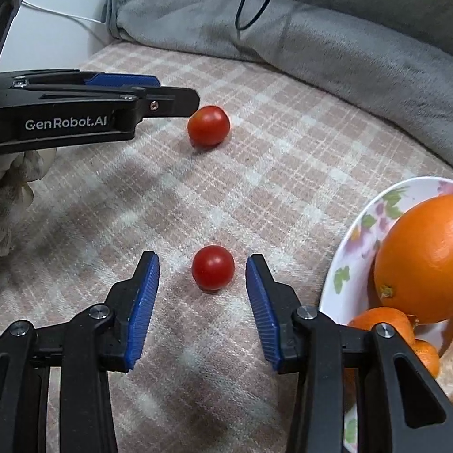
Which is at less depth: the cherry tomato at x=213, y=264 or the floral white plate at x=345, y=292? The floral white plate is closer to the camera.
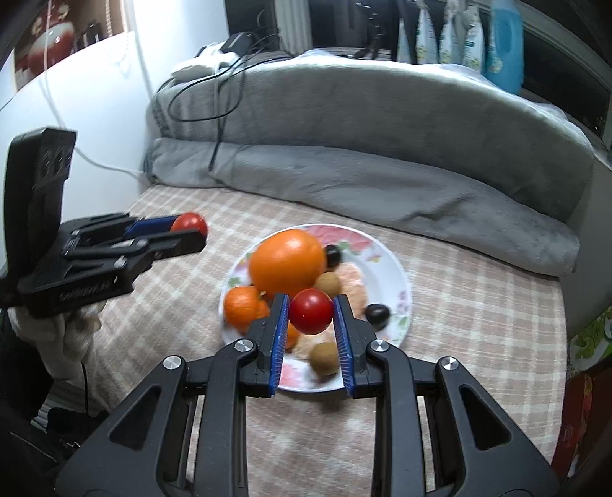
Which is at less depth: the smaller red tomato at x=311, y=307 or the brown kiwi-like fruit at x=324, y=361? The smaller red tomato is closer to the camera.
